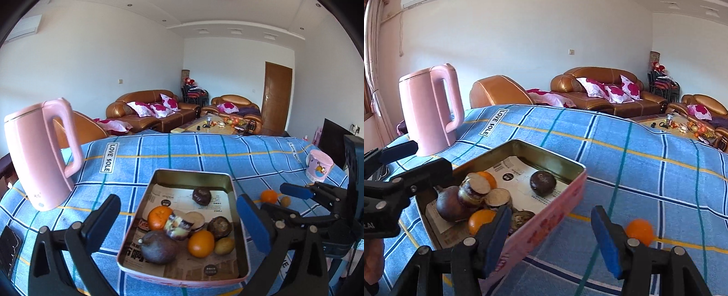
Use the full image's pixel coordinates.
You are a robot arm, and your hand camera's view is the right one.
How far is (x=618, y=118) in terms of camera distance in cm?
33.1

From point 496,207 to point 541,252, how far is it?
7.3 centimetres

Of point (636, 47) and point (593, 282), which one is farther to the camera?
point (636, 47)

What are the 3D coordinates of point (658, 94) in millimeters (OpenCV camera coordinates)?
(2416, -1238, 2906)

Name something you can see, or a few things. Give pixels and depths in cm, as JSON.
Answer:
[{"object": "loose orange", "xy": [639, 230], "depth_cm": 14.2}]

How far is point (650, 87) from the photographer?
3.065m

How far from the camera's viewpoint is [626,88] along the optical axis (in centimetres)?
249.9

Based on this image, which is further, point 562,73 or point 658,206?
point 562,73

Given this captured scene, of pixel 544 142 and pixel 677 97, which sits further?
pixel 677 97

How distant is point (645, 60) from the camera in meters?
3.122

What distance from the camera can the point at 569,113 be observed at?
0.369 meters

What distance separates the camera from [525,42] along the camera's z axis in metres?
2.040

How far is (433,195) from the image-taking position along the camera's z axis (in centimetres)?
20.0

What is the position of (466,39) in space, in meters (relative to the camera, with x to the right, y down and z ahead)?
(-1.033, -1.438, 1.663)

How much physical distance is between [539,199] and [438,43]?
2366 millimetres

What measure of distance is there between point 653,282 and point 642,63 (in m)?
4.285

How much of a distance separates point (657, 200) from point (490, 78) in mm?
1396

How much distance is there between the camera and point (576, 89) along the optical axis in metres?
2.229
